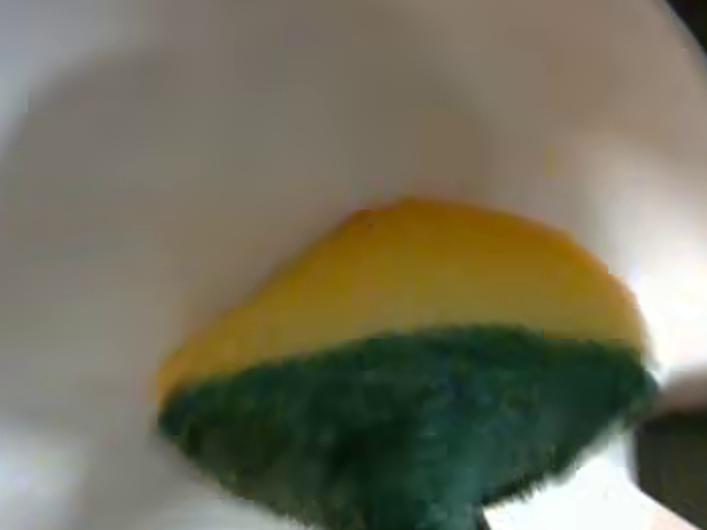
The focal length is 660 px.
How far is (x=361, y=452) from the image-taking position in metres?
0.070

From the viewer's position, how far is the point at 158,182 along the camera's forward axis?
0.081 m

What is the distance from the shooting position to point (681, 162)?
107 millimetres

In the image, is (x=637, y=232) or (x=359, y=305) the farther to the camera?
(x=637, y=232)

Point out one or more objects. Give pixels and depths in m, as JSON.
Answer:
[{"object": "sponge", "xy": [409, 373], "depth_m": 0.070}, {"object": "plate", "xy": [73, 160], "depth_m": 0.077}]

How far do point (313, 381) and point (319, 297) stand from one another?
0.036 ft

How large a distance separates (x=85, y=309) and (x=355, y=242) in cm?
3.4

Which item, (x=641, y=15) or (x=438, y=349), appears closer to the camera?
(x=438, y=349)

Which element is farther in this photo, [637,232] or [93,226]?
[637,232]

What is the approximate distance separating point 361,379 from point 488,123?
0.042 m

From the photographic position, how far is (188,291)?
86 mm

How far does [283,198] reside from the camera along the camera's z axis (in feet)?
0.286

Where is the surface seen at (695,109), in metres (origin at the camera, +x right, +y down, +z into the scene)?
(0.057, -0.026, 0.105)

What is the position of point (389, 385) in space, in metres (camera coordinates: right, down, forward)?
(0.004, 0.013, 0.070)

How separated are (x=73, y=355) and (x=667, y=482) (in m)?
0.102

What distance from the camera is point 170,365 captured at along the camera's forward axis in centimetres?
8.6

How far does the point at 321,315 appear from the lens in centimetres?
7.5

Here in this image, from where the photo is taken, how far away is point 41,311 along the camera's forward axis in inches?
3.17
